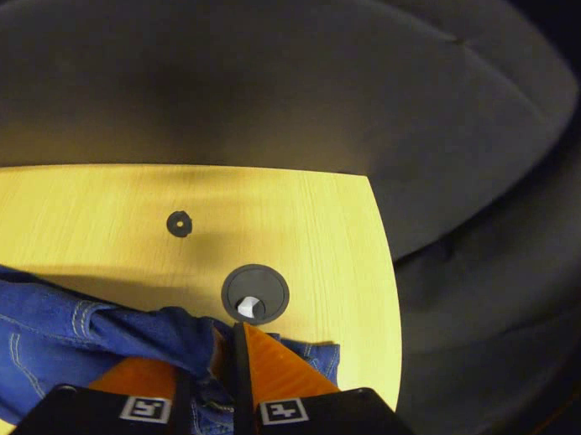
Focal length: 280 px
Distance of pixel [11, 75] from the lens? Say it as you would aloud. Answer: Seven centimetres
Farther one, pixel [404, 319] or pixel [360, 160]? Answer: Pixel [404, 319]
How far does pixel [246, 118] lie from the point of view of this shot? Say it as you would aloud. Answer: Seventeen centimetres
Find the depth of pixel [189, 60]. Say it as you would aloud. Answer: Eleven centimetres
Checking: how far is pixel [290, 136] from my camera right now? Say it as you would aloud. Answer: Nineteen centimetres
